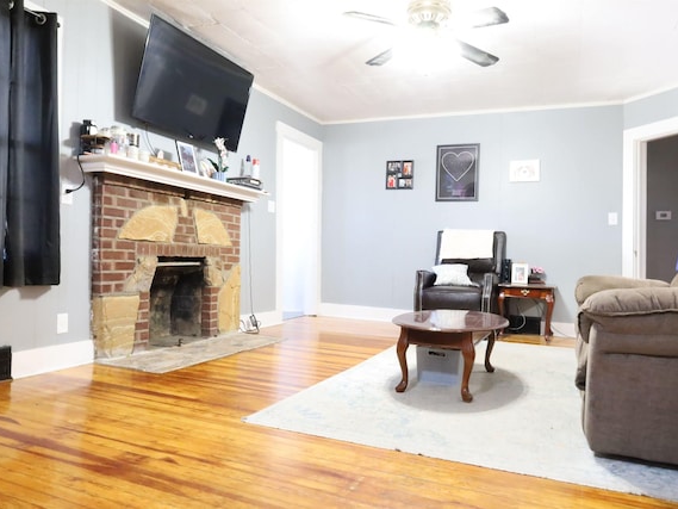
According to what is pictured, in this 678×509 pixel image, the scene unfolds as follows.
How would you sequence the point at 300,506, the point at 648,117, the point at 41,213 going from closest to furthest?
1. the point at 300,506
2. the point at 41,213
3. the point at 648,117

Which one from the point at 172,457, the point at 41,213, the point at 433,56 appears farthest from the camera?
the point at 433,56

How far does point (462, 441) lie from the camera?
71.8 inches

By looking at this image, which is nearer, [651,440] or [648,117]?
[651,440]

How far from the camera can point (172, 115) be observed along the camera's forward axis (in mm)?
3519

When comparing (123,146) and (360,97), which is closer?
(123,146)

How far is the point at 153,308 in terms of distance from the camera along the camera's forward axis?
3.91 meters

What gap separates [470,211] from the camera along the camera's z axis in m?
5.16

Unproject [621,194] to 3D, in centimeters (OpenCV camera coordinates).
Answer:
(284, -60, 457)

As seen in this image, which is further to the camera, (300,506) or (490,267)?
(490,267)

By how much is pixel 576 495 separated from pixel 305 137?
4.72 meters

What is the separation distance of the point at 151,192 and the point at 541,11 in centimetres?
289

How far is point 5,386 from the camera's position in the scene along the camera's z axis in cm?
253

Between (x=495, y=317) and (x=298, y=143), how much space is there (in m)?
3.40

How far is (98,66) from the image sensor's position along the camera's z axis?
313 cm

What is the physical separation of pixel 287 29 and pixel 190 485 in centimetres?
301

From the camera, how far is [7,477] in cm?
153

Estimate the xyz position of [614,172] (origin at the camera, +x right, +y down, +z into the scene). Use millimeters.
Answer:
(2784, -831, 4608)

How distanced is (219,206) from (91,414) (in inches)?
89.6

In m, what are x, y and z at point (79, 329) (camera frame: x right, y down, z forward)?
(-1.66, 0.48, 3.03)

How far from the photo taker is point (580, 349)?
203 cm

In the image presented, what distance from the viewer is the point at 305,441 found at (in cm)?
184

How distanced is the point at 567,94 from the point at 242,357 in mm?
3898
